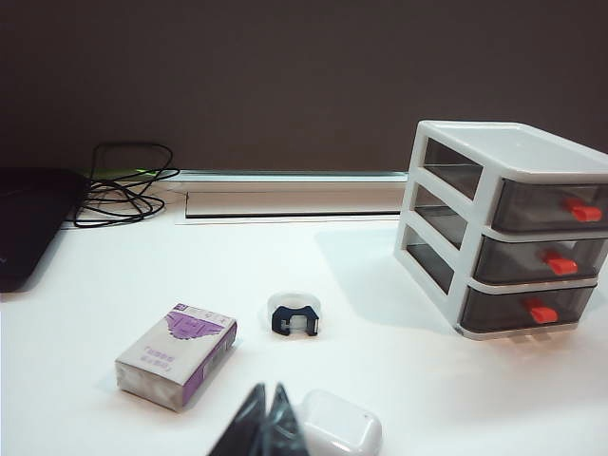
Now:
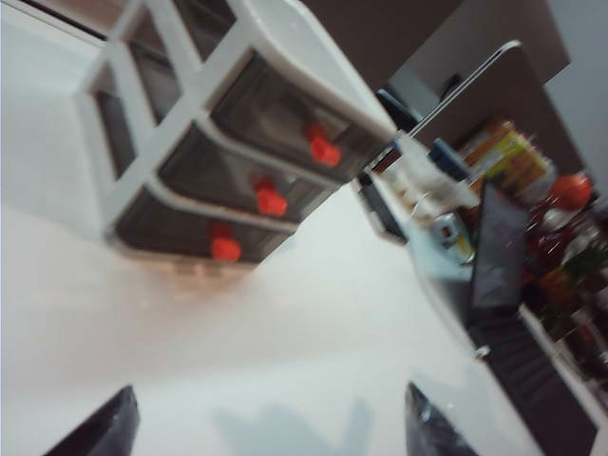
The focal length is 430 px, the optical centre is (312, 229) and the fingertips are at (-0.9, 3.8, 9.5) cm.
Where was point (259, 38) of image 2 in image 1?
[503, 170]
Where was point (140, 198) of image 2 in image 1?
[468, 294]
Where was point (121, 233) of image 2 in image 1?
[464, 325]
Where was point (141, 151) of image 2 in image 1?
[455, 267]
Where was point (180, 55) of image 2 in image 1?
[455, 202]
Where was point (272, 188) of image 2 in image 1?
[558, 256]
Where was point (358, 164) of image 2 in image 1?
out of view
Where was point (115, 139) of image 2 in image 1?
[431, 270]
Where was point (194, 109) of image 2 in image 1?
[480, 228]
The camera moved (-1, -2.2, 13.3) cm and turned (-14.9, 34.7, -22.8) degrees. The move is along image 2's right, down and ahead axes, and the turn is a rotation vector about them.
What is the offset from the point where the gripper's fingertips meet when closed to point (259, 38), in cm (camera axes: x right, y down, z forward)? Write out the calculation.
Match in image 1: (503, 170)
Lens distortion: small
Without the rotation = (503, 170) rotated by (14.9, -34.7, 22.8) degrees = (268, 86)
Parallax in y = 86 - 38 = 48 px
Pixels from centre = 86 - 229 = -143 px
Depth = (focal length * move down - pixels from centre * move ahead) / parallax = (430 * (-2.2) - (-143) * 13.3) / 48 = (-946 - (-1901.9)) / 48 = 955.9 / 48 = 19.9 cm
Right of the camera = (x - centre x) * depth / focal length = (259 - 312) * 19.9 / 430 = -2.5 cm
Down from the camera = (y - centre y) * depth / focal length = (38 - 229) * 19.9 / 430 = -8.8 cm
From the fingertips = (right, down, depth) - fingertips = (-2.5, -8.8, 19.9) - (-0.9, 3.8, 9.5) = (-1.6, -12.6, 10.4) cm
Between the fingers? no
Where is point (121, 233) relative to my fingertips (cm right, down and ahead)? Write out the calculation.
Match in image 1: (464, 325)
Lens distortion: small
Without the rotation = (464, 325) rotated by (14.9, -34.7, 22.8) degrees = (174, 208)
Parallax in x = 174 - 121 = 53 px
Pixels from centre = 174 - 312 = -138 px
Depth = (focal length * move right - pixels from centre * move ahead) / parallax = (430 * (-1) - (-138) * 13.3) / 53 = (-430 - (-1835.4)) / 53 = 1405.4 / 53 = 26.5 cm
Right of the camera = (x - centre x) * depth / focal length = (121 - 312) * 26.5 / 430 = -11.8 cm
Down from the camera = (y - centre y) * depth / focal length = (233 - 229) * 26.5 / 430 = 0.2 cm
From the fingertips = (right, down, depth) - fingertips = (-11.8, 0.2, 26.5) - (-0.9, 3.8, 9.5) = (-10.9, -3.6, 17.0) cm
Between the fingers? no
